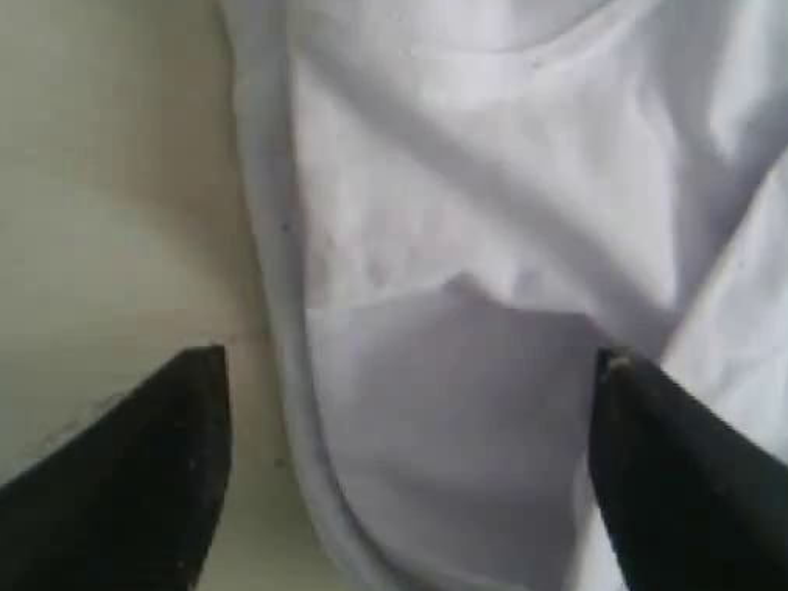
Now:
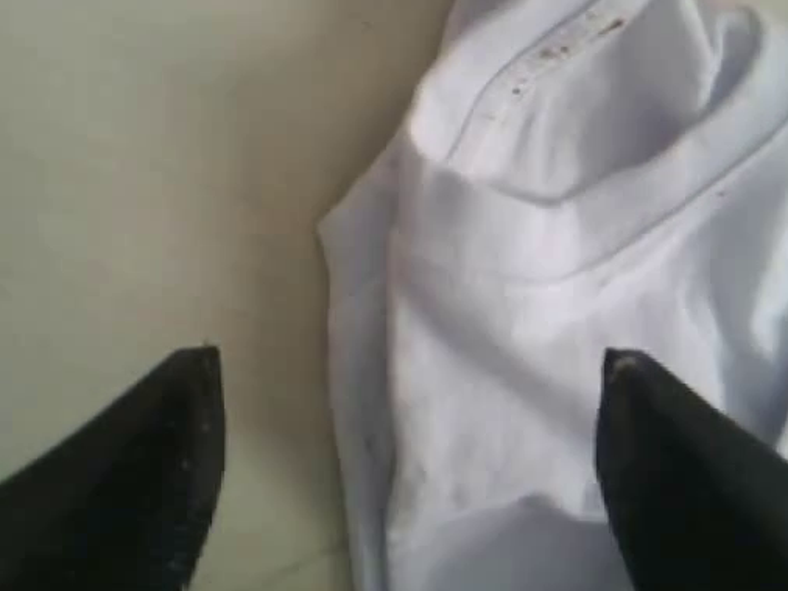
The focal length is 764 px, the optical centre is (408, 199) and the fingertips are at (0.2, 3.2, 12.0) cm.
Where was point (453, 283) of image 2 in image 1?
[353, 38]
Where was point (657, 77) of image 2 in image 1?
out of view
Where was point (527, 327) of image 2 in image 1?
[441, 93]
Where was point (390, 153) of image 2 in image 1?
out of view
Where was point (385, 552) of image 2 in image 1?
[305, 330]
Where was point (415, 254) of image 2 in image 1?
[310, 9]
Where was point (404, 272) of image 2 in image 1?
[303, 31]
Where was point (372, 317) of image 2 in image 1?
[279, 87]
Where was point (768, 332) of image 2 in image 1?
[727, 130]
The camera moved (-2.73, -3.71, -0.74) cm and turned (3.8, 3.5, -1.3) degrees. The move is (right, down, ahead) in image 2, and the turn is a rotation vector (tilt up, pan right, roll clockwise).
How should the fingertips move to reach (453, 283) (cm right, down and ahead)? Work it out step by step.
Same point in image 1: (353, 38)
Lens distortion: small
Corrected for the turn = (353, 38) rotated by (-3.8, -3.5, 1.3) degrees = (310, 88)
Parallax in y = 88 - 283 = -195 px
Pixels from centre = 88 - 199 = -111 px
Depth = (focal length · move down - pixels from centre · move ahead) / parallax = (764 · (-3.71) - (-111) · (-0.74)) / (-195) = (-2834.44 - 82.14) / (-195) = -2916.58 / (-195) = 15.0 cm
Right of the camera = (x - centre x) · depth / focal length = (453 - 408) · 15.0 / 764 = 0.9 cm
Down from the camera = (y - centre y) · depth / focal length = (283 - 199) · 15.0 / 764 = 1.6 cm
From the fingertips = (right, down, depth) - fingertips = (0.9, 1.6, 15.0) - (0.2, 3.2, 12.0) = (0.7, -1.6, 3.0) cm
Would the fingertips close on that exact spot? no
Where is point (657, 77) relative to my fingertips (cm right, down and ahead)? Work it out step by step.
Same point in image 1: out of view, so can't triangulate
Depth by eye ≈ 17.3 cm
Right of the camera = (x - centre x) · depth / focal length = (657 - 408) · 17.3 / 764 = 5.6 cm
Down from the camera = (y - centre y) · depth / focal length = (77 - 199) · 17.3 / 764 = -2.8 cm
From the fingertips = (right, down, depth) - fingertips = (5.6, -2.8, 17.3) - (0.2, 3.2, 12.0) = (5.4, -6.0, 5.3) cm
Would the fingertips close on that exact spot? no
